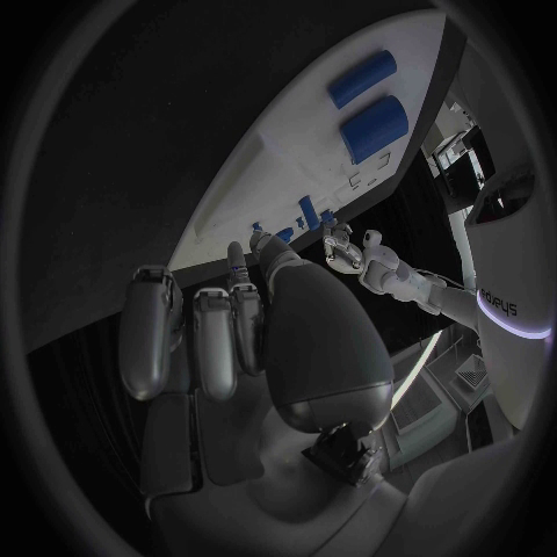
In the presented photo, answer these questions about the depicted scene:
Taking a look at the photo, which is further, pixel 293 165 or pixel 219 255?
pixel 219 255

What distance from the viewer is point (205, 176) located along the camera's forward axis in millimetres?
106

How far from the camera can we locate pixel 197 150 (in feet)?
0.269

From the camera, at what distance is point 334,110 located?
0.295ft

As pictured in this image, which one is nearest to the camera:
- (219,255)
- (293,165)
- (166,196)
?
(166,196)

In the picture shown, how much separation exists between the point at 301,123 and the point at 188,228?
131 millimetres

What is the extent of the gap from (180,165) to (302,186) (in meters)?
0.125

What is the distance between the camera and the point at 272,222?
23.2cm

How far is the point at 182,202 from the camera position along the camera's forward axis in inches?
4.57

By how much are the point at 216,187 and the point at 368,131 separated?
13.2 centimetres

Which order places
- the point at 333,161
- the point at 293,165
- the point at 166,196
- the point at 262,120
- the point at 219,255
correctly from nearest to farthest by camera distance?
the point at 262,120 → the point at 166,196 → the point at 293,165 → the point at 333,161 → the point at 219,255

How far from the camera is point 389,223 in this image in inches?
45.01

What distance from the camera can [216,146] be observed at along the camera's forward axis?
0.087m

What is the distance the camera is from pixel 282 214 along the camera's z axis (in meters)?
0.219

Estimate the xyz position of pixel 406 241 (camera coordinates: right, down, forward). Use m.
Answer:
(1.196, -0.257, 1.093)

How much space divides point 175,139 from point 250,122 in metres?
0.047

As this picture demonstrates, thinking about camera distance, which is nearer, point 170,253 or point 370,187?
point 170,253

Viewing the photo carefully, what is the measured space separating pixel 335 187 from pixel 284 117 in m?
0.191

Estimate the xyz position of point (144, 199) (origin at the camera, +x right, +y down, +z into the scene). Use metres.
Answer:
(-0.097, -0.047, 0.088)

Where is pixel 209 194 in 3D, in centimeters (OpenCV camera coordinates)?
(-5.4, -5.6, 11.8)

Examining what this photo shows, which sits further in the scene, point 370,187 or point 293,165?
point 370,187

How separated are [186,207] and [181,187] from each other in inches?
0.96

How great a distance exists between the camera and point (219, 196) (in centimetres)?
11.4
